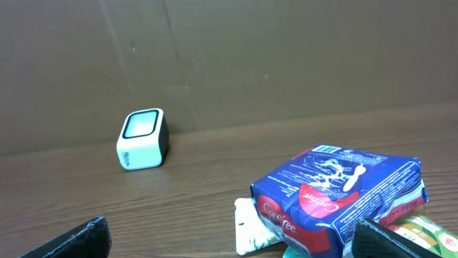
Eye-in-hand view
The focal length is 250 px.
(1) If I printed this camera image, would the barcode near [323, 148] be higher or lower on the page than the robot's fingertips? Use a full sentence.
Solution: In the camera image, the barcode near [323, 148] appears higher than the robot's fingertips.
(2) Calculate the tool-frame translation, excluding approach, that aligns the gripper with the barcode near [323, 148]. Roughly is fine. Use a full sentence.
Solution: In the end effector's frame, pointing the fingers straight at the barcode near [323, 148] calls for a shift of 11 cm to the right and 6 cm down.
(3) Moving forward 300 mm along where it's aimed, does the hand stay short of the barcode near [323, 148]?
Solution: no
